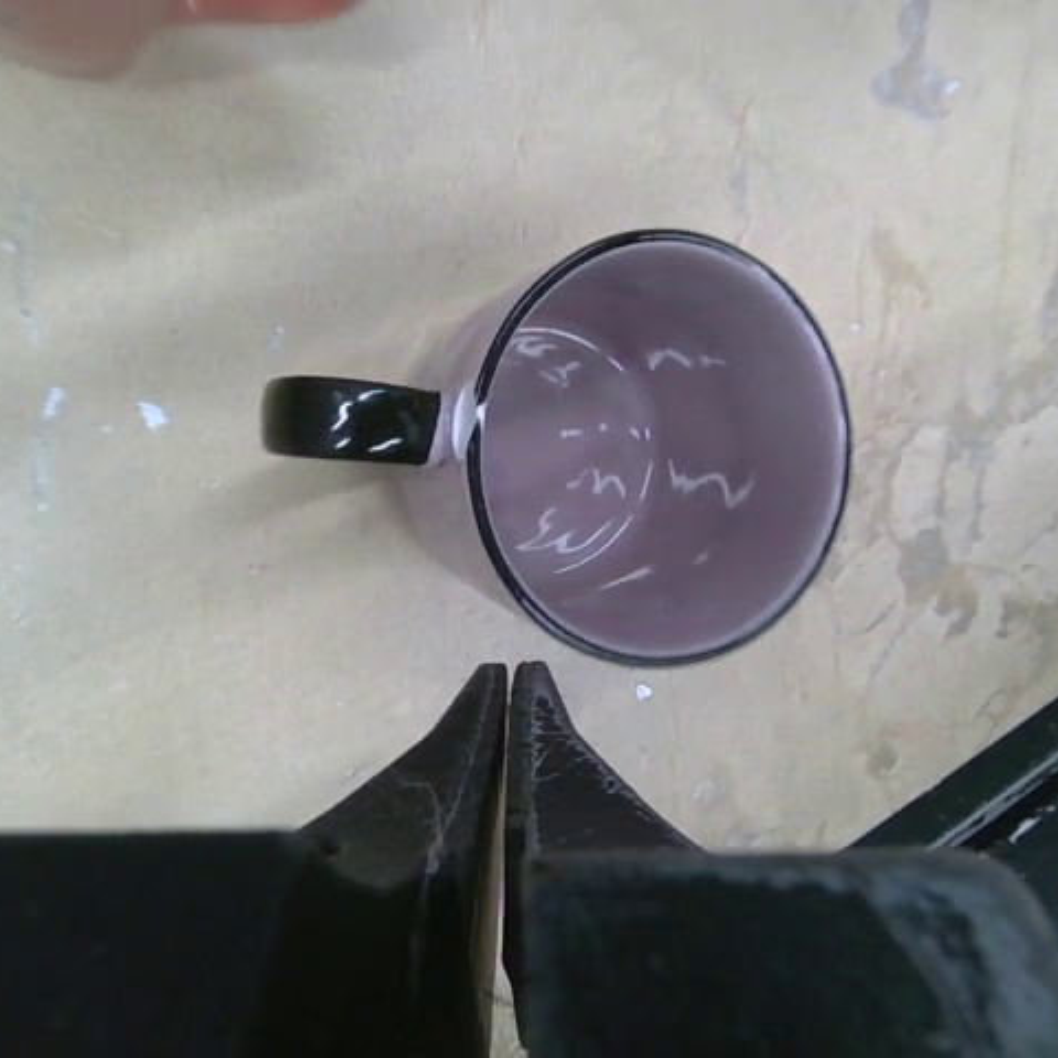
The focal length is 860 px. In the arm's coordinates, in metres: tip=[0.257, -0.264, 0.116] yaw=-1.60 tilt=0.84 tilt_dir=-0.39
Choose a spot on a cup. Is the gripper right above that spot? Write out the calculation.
Cup: pixel (624, 439)
Spot straight below the gripper: (393, 605)
Gap right in the image ≈ 0.064 m
Gap up in the image ≈ 0.047 m
Image right, in the arm's axes = (cos(yaw), sin(yaw)) = (cos(-1.60), sin(-1.60)) = (-0.029, -1.000)
Image up, in the arm's axes = (-sin(yaw), cos(yaw)) = (1.000, -0.029)
Move = gap right · image right + gap up · image up = 0.064 · (-0.029, -1.000) + 0.047 · (1.000, -0.029) = (0.045, -0.065) m
New position = tip + move = (0.257, -0.264) + (0.045, -0.065) = (0.302, -0.329) m
Distance to move = √(0.045² + (-0.065)²) = 0.079 m
Lined up (within 0.02 m)? 0.079 ≥ 0.02, so no
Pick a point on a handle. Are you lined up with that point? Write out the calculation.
Handle: pixel (316, 417)
Spot straight below the gripper: (393, 605)
Gap right in the image ≈ -0.030 m
Gap up in the image ≈ 0.045 m
Image right, in the arm's axes = (cos(yaw), sin(yaw)) = (cos(-1.60), sin(-1.60)) = (-0.029, -1.000)
Image up, in the arm's axes = (-sin(yaw), cos(yaw)) = (1.000, -0.029)
Move = gap right · image right + gap up · image up = -0.030 · (-0.029, -1.000) + 0.045 · (1.000, -0.029) = (0.046, 0.029) m
New position = tip + move = (0.257, -0.264) + (0.046, 0.029) = (0.303, -0.235) m
Distance to move = √(0.046² + 0.029²) = 0.054 m
Lined up (within 0.02 m)? 0.054 ≥ 0.02, so no
